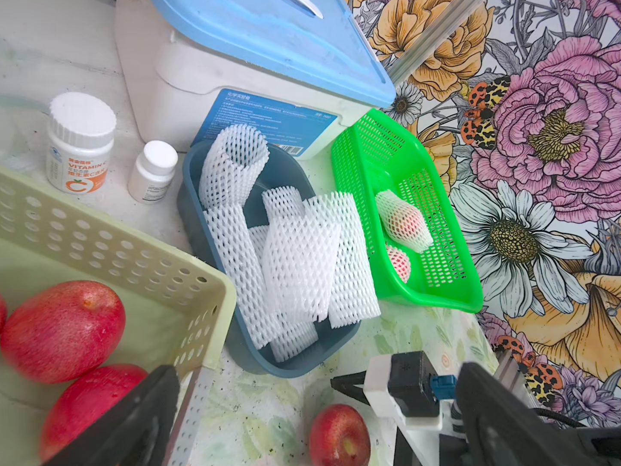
### In three-dimensional space, how far apart are point <554, 218> and the beige basket at <95, 237>?
[A] 15.3 inches [B] 124.1 inches [C] 61.8 inches [D] 30.8 inches
D

### How far into the scene is point <245, 113>, counting from the camera?
[A] 6.6 inches [B] 13.2 inches [C] 3.3 inches [D] 26.3 inches
B

### Who is nearer to the camera, point <591, 20> or the beige basket at <95, 237>?
[A] point <591, 20> [B] the beige basket at <95, 237>
B

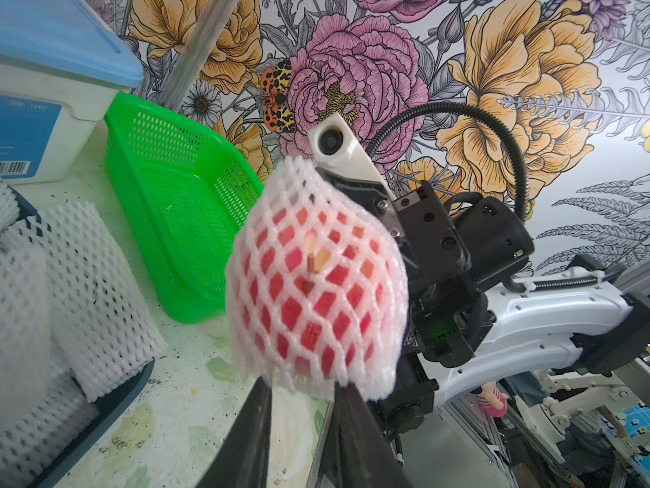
### In three-dimensional space, how far apart are point <183, 203> and point <629, 139>?
[A] 32.6 inches [B] 6.9 inches [C] 15.0 inches [D] 3.2 inches
A

### How far into the scene is point <250, 177>, counting from the camera?
[A] 9.0 inches [B] 33.3 inches [C] 21.6 inches [D] 14.0 inches
C

### Who is nearer to the camera, point <57, 191> or point <447, 413>?
[A] point <57, 191> [B] point <447, 413>
A

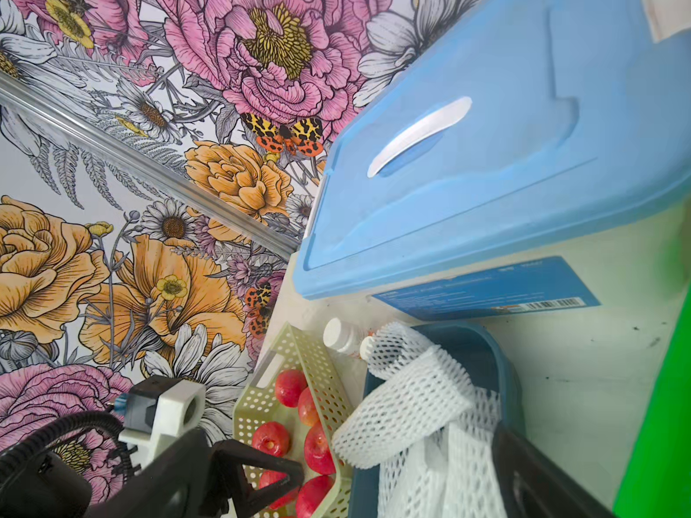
### In three-dimensional space, how far apart are point <41, 414> and the blue-lidded box at <530, 134>?
[A] 33.3 inches [B] 53.3 inches
A

### How far into the scene is the blue-lidded box at <530, 134>, counting from the camera?
[A] 6.8 inches [B] 3.7 inches
A

### Who is nearer to the camera, point <513, 154> or point <52, 477>?
[A] point <513, 154> [B] point <52, 477>
A

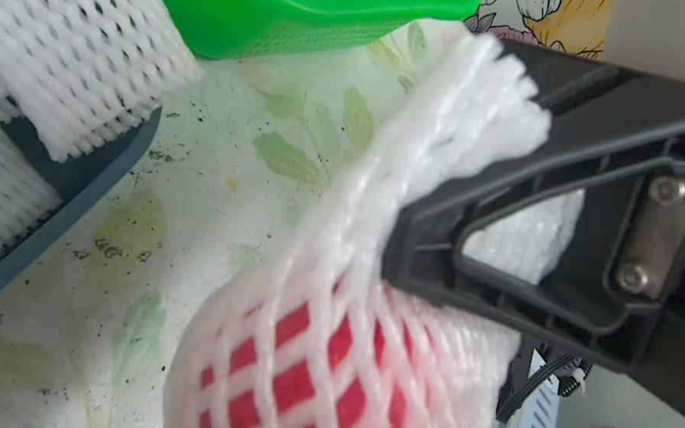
### In three-dimensional space, how far apart are the apple at <302, 396> and point <305, 343>? [inches]
0.3 inches.

### How far into the scene is point <296, 416>, counting from the camera?
[A] 6.9 inches [B] 1.8 inches [C] 13.5 inches [D] 3.5 inches
D

### Who is nearer to the camera, point <305, 343> or point <155, 308>?
[A] point <305, 343> [B] point <155, 308>
A

